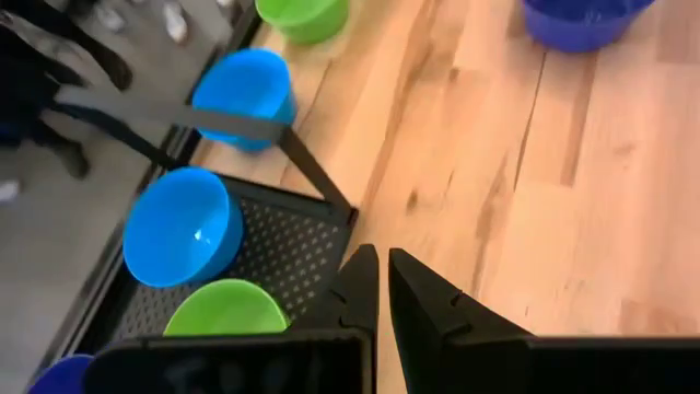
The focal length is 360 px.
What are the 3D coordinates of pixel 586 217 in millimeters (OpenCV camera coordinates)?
(189, 14, 284)

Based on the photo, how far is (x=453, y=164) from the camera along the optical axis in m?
0.333

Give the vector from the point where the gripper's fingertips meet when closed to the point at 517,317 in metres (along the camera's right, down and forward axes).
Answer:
(0.117, 0.072, 0.163)

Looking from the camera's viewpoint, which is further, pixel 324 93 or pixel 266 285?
pixel 324 93

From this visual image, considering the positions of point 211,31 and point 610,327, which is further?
point 211,31

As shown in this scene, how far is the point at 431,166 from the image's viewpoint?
33.9 centimetres

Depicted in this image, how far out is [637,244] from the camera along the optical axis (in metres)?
0.268

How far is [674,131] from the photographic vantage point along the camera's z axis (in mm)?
289

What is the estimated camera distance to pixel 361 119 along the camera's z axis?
0.382 meters

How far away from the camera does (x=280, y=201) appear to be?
36.8cm

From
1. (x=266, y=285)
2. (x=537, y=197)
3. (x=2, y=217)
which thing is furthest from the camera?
(x=2, y=217)

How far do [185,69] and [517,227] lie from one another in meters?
2.034

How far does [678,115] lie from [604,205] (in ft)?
0.333

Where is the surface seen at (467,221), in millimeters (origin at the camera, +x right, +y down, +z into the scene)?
(100, 19, 311)

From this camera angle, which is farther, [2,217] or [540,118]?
[2,217]

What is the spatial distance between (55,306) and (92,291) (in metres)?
1.561

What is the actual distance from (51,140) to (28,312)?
807mm

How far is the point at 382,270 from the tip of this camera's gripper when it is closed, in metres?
0.213

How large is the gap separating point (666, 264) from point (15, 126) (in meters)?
2.267

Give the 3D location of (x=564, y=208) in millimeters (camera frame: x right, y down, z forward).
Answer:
(176, 7, 292)

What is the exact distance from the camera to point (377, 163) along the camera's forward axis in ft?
1.170

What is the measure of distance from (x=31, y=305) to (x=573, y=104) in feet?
6.942

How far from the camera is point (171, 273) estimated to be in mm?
350

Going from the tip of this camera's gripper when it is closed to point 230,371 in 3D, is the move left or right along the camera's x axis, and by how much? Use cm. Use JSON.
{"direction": "left", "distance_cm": 2.3}

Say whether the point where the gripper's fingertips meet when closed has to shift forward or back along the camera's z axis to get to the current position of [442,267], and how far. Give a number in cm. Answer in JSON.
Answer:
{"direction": "forward", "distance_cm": 19.3}

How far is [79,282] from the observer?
59.89 inches

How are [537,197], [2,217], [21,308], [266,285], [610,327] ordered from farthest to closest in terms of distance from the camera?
[2,217] > [21,308] > [266,285] > [537,197] > [610,327]
